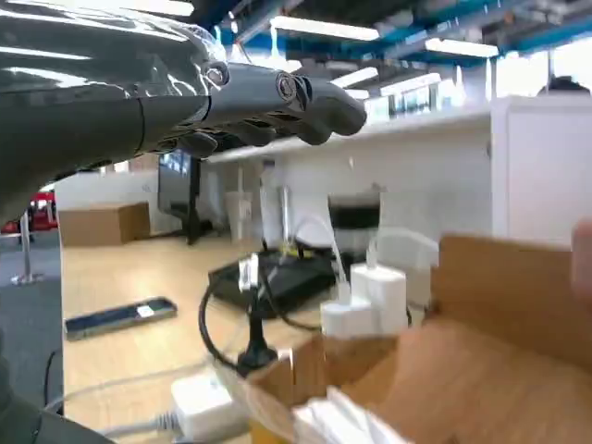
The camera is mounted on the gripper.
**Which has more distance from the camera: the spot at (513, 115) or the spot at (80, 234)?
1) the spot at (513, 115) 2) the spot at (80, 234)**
2) the spot at (80, 234)

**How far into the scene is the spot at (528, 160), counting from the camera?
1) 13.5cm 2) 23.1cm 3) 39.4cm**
3) 39.4cm

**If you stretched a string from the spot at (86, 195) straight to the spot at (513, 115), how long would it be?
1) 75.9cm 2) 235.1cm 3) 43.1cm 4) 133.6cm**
4) 133.6cm

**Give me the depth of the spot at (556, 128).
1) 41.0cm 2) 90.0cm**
1) 41.0cm

